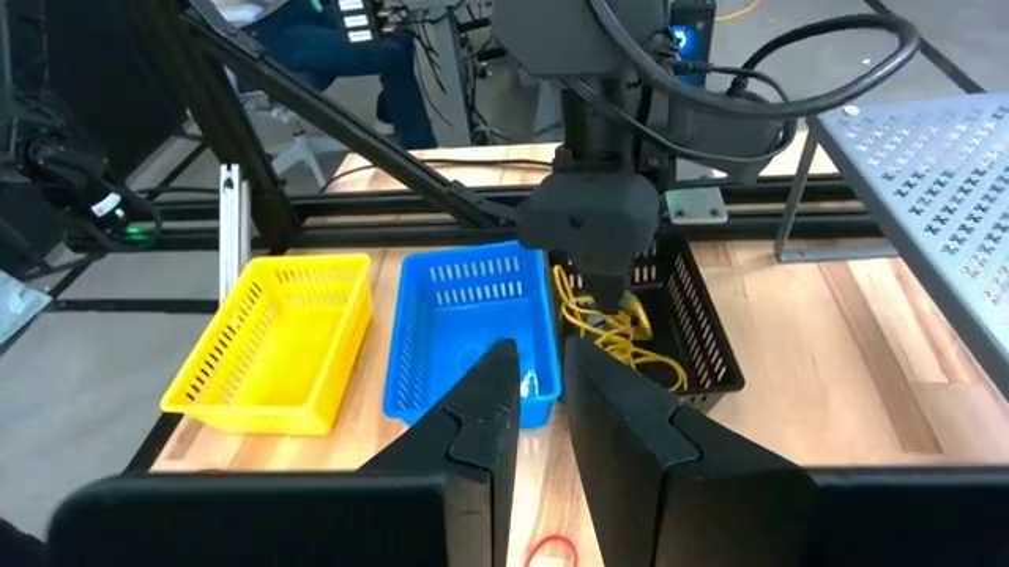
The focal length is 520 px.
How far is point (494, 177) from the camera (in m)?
0.585
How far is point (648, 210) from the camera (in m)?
0.235
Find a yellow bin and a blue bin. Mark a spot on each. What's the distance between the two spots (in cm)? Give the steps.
Yellow bin: pixel (264, 375), depth ≈ 42.5 cm
Blue bin: pixel (475, 292), depth ≈ 44.6 cm
Difference in the image plane ≈ 18.7 cm
Depth difference = 44.6 − 42.5 = 2.1 cm
Total distance = √(difference in the image plane² + depth difference²) = √(18.7² + 2.1²) = 18.8 cm
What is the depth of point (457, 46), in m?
1.469
